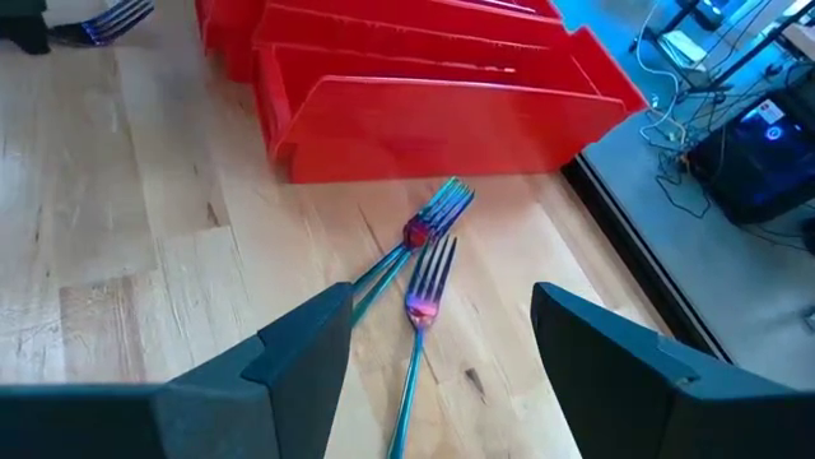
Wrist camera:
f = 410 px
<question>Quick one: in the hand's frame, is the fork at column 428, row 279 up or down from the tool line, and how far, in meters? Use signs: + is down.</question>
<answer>0.073</answer>
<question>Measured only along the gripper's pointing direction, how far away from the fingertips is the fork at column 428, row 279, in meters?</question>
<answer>0.152</answer>
